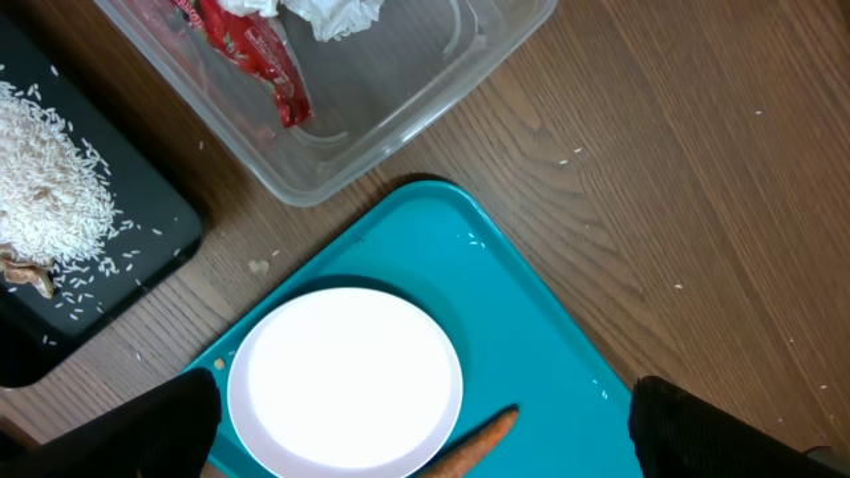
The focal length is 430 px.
Q1. Find the offset of the carrot @ (x=465, y=457) from the fingertip point, expressed in the gripper frame. Answer in a sentence.
A1. It needs 3.4 cm to the right, 26.6 cm down and 18.5 cm forward.

Q2. For alignment with the red wrapper @ (x=243, y=37), how should the TCP move sideways and vertically in the tool frame? Answer in a sentence.
A2. The offset is 11.3 cm to the left and 6.8 cm up.

Q3. how far till the fingertips are even with the red wrapper @ (x=243, y=37)
Tell me briefly.
A3. 22.2 cm along the approach axis.

Q4. How much does the wrist need to advance for the fingertips to be even with the black tray @ (x=43, y=336)? Tell me briefly.
A4. Looks like 18.7 cm.

Q5. Give me the side offset to the black tray @ (x=43, y=336), measured from the fingertips. Tell me briefly.
A5. 29.1 cm to the left or so.

